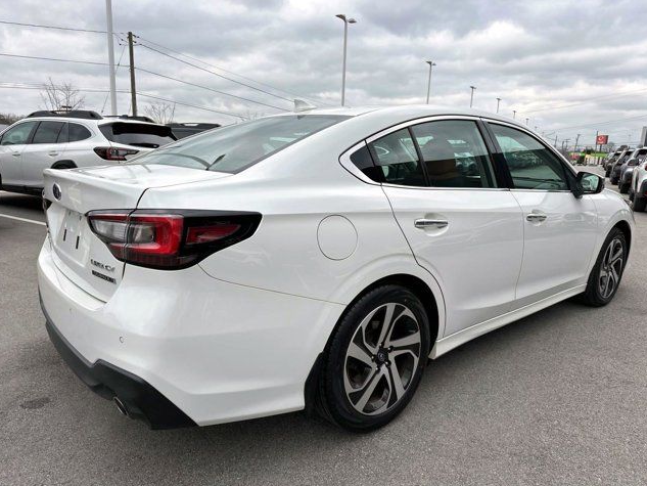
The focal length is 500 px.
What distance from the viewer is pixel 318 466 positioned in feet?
7.43

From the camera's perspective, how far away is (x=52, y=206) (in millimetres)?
2702

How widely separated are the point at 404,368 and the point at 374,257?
0.73 metres

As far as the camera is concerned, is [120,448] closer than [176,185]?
No

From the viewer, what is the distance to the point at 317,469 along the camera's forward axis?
2243 millimetres

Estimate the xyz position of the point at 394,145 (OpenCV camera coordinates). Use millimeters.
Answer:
(364, -501, 2600)

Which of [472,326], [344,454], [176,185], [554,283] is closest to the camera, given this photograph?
[176,185]

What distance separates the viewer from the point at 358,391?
2.40 m

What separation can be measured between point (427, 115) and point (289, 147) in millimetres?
970

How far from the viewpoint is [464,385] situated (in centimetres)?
301

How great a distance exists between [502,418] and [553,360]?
0.94 meters

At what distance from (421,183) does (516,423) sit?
1.34 meters

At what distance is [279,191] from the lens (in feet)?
6.76

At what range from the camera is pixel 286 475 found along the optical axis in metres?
2.20

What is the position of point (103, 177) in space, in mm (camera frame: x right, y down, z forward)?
(-959, -286, 2197)

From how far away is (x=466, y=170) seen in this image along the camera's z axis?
2.96m

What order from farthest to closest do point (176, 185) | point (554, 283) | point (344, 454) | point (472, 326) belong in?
point (554, 283), point (472, 326), point (344, 454), point (176, 185)

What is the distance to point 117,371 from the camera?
6.13ft

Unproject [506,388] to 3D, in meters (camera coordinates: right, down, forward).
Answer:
(1.08, 0.86, 2.98)

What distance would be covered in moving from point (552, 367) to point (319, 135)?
2.18 m

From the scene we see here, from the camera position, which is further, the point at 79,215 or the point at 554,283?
the point at 554,283

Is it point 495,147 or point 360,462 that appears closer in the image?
point 360,462

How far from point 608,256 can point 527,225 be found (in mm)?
1657
